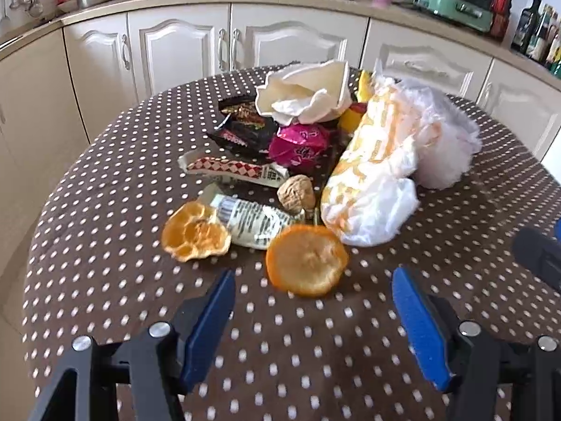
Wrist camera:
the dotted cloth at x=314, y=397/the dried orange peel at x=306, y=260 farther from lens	dried orange peel
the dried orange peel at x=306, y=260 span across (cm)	4.1
